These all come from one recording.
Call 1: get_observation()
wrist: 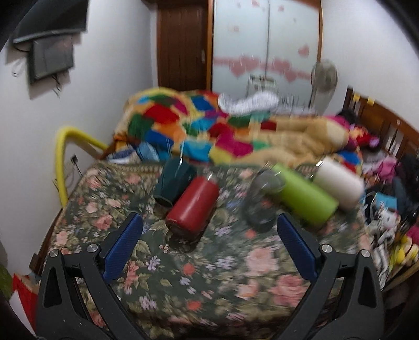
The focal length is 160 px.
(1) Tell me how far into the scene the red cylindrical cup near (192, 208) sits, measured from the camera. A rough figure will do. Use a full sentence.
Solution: The scene depth at the red cylindrical cup near (192, 208) is 254mm.
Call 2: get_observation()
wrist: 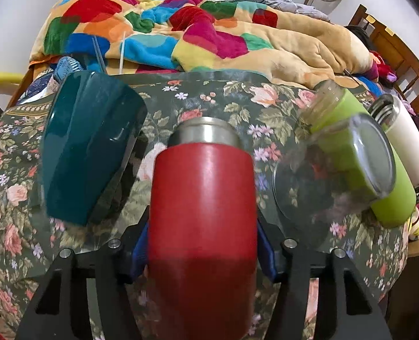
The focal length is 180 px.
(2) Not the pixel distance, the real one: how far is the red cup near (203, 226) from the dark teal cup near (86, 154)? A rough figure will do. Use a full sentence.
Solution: The distance separating the red cup near (203, 226) and the dark teal cup near (86, 154) is roughly 68mm.
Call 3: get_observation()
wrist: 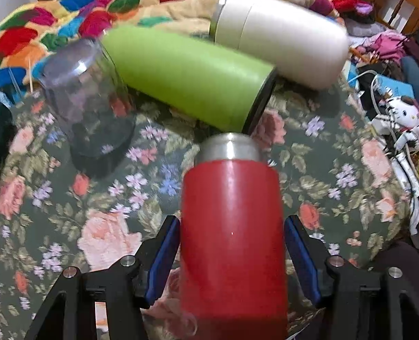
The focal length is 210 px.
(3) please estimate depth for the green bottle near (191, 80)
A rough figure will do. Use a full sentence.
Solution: In camera coordinates, the green bottle near (191, 80) has a depth of 143mm.
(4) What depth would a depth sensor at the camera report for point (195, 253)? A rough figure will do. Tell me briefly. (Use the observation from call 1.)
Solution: The picture puts point (195, 253) at a depth of 240mm.
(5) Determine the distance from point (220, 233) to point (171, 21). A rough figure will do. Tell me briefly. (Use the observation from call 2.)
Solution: Measured point to point, point (220, 233) and point (171, 21) are 542mm apart.
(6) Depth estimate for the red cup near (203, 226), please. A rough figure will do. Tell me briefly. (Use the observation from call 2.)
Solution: The red cup near (203, 226) sits 70mm from the camera.
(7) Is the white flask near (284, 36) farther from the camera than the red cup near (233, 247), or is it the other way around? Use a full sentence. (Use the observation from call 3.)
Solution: Between the white flask near (284, 36) and the red cup near (233, 247), the greater distance from the camera belongs to the white flask.
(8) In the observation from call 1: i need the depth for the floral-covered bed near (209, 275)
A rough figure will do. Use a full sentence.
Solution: By my estimate, the floral-covered bed near (209, 275) is 211mm from the camera.
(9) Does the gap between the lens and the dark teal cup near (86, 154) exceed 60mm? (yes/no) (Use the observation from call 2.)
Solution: yes
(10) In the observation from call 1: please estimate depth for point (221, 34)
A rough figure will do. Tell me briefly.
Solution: Point (221, 34) sits 1497mm from the camera.
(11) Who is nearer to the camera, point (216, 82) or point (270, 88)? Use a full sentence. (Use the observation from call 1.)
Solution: For point (216, 82) versus point (270, 88), closer to the camera is point (270, 88).
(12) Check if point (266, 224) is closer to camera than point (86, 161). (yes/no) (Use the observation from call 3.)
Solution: yes
